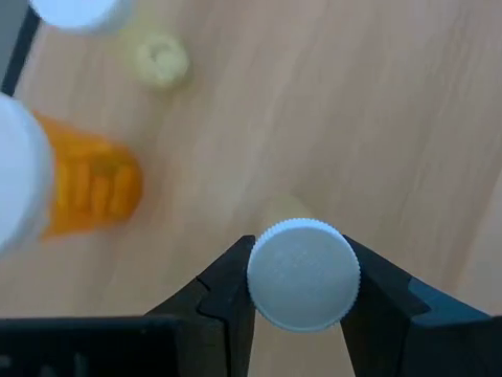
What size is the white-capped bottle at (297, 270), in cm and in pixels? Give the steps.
Actual size ~ 2.7 cm
Opposite edges: (256, 240), (349, 309)
Size in pixels = sqrt((349 - 256)**2 + (309 - 240)**2) = 116 px
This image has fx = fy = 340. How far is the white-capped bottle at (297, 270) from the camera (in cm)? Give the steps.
Distance from the camera = focal length * actual size / size in pixels = 340 * 2.7 / 116 = 7.9 cm
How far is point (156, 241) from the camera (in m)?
0.145
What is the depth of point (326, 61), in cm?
13.9
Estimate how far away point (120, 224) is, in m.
0.146
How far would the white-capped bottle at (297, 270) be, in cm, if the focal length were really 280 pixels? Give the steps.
Distance from the camera = focal length * actual size / size in pixels = 280 * 2.7 / 116 = 6.5 cm
